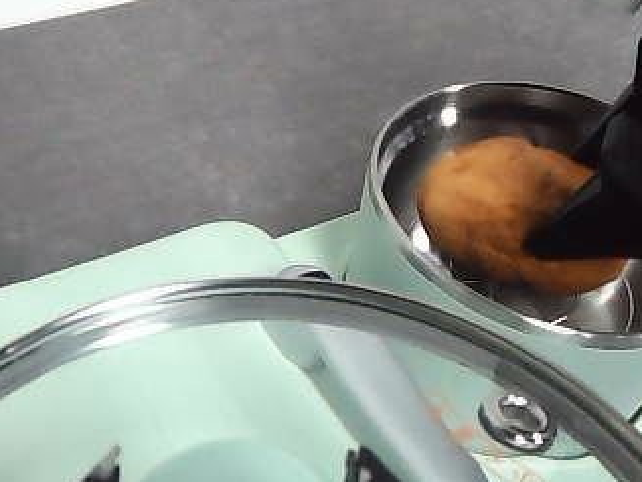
- camera distance: the spot at (425, 190) less than the spot at (251, 129)? Reply YES or NO.
= YES.
- Give the depth of the spot at (536, 342) relative to the camera. Report lengths in inches. Roughly is fine. Digits only.
= 14
- distance camera the spot at (374, 253)
Report lengths in inches. Roughly is fine. Digits only.
= 15
- Tell me the distance between the camera and the spot at (538, 95). Report lengths in inches. Roughly is fine. Digits only.
= 17
- Find the distance between the spot at (141, 103) and the camera. Report lengths in inches. Roughly is fine. Digits only.
= 24
